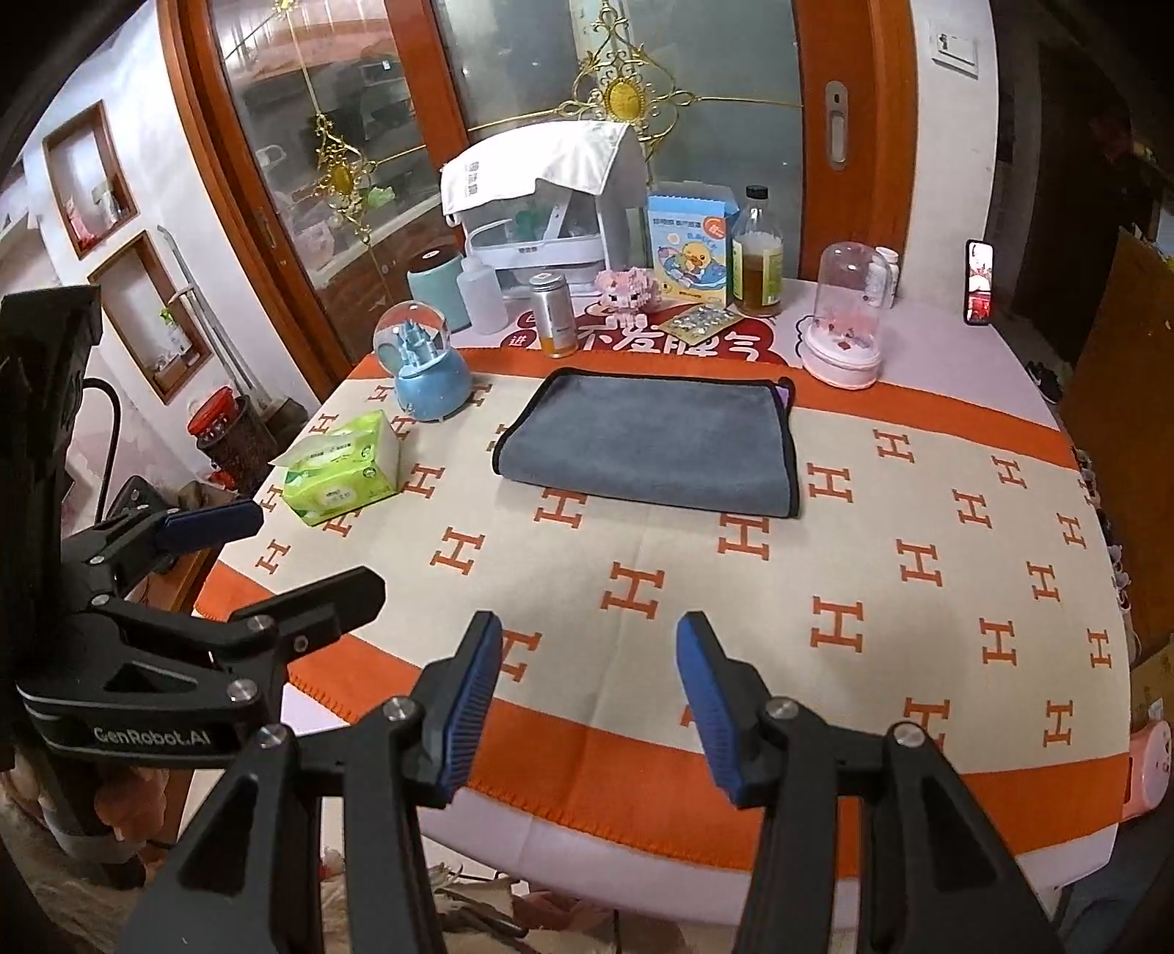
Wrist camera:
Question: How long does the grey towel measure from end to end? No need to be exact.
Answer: Around 30 cm.

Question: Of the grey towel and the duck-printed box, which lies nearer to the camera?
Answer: The grey towel.

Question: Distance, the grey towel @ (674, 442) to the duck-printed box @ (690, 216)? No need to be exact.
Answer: Around 36 cm.

